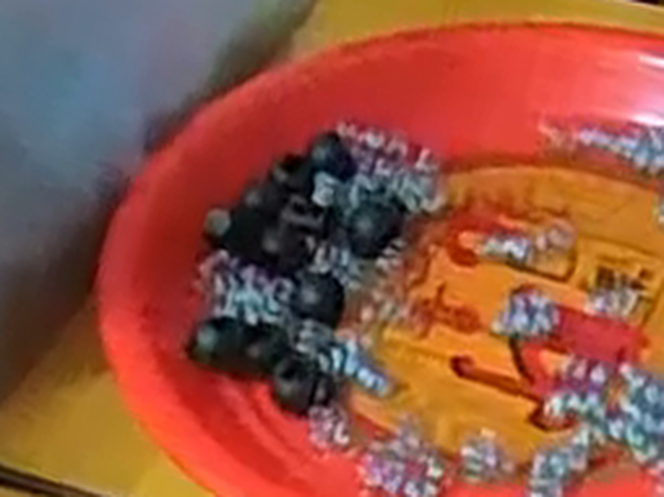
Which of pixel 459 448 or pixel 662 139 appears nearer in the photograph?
pixel 459 448

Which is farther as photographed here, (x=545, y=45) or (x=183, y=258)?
(x=545, y=45)

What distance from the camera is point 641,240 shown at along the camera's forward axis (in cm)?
50.6

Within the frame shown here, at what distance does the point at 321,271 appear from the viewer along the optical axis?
1.617ft

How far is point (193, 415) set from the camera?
0.435 meters

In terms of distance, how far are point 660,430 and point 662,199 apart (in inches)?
3.95

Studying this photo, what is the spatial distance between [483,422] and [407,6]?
22.8 cm

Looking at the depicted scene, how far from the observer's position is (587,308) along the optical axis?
0.486m

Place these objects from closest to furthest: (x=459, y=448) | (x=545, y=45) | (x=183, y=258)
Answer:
(x=459, y=448)
(x=183, y=258)
(x=545, y=45)

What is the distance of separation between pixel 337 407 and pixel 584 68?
0.164m

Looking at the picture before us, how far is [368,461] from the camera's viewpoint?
1.443ft

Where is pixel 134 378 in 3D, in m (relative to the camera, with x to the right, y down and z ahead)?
(-0.051, 0.034, 0.445)

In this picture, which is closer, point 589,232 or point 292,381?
point 292,381

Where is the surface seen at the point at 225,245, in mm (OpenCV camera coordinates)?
(-31, -1, 499)

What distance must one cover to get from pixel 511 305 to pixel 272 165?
0.298 feet

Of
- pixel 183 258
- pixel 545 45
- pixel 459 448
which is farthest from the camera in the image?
pixel 545 45

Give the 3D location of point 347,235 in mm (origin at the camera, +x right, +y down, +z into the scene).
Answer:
(5, -4, 503)

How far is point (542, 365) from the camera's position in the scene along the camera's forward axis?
1.528 ft

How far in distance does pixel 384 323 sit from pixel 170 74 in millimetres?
259

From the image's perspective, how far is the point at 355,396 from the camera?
0.457 meters

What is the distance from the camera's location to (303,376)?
0.458 meters

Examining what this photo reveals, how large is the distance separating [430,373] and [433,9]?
20.9 cm

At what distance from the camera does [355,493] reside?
0.433 metres
